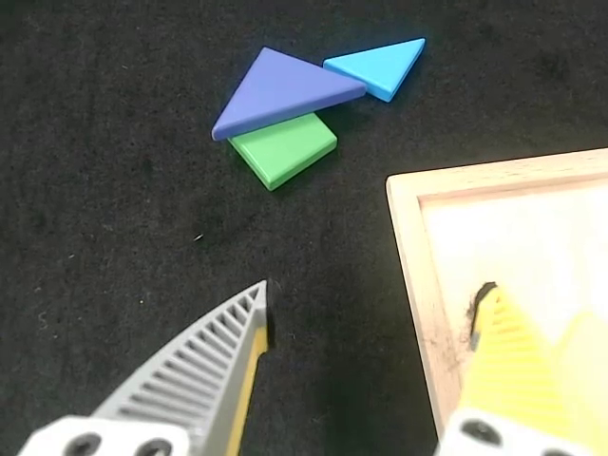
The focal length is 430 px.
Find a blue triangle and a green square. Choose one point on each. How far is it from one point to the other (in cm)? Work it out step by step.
Blue triangle: pixel (381, 66), depth: about 18.6 cm
Green square: pixel (281, 149), depth: about 17.4 cm
Difference across the image: about 5.7 cm
Depth difference = 18.6 - 17.4 = 1.2 cm
Straight-line distance = sqrt(difference across the image^2 + depth difference^2) = sqrt(5.7^2 + 1.2^2) = 5.8 cm
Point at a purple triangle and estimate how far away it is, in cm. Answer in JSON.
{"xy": [283, 87], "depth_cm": 17.4}
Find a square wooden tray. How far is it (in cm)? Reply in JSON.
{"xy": [518, 223], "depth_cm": 17.0}
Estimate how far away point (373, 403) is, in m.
0.151
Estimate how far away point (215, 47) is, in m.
0.203
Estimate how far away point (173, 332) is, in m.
0.160
